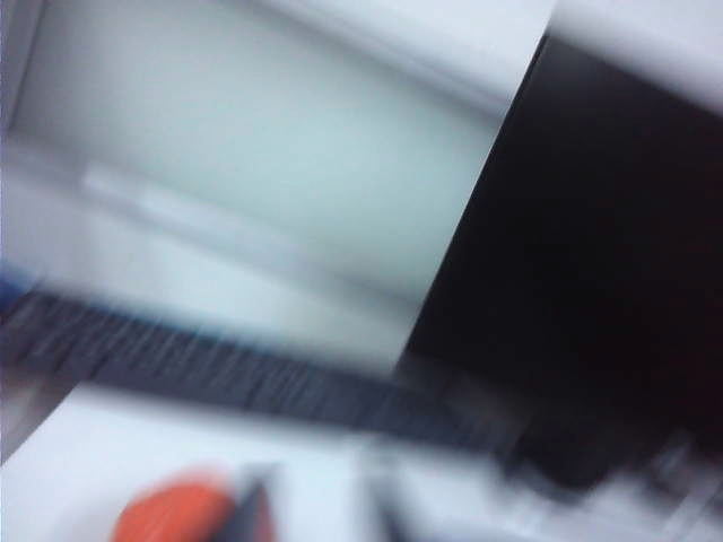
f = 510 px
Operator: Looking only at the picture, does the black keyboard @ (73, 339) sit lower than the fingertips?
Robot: no
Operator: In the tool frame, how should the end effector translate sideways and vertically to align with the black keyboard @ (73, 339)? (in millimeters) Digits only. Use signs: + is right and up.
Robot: [-218, -154]
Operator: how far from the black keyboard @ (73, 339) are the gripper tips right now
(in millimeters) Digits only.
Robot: 366
